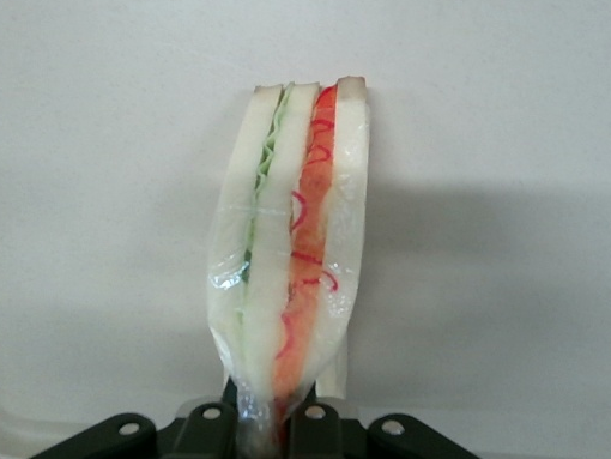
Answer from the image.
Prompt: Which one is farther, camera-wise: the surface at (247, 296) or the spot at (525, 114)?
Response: spot at (525, 114)

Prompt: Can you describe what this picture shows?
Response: A plastic-wrapped sandwich with green and orange-red fillings is at the black jaws of a gripper, against a plain pale surface.

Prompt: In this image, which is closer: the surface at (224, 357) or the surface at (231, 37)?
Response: surface at (224, 357)

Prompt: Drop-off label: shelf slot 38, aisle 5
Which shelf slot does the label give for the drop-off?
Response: Slot 38

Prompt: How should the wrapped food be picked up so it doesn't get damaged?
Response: Grip it gently, since the soft bread could get squashed.

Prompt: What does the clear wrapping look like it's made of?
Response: Thin transparent plastic

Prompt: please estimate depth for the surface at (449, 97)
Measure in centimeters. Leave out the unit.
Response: 19.4

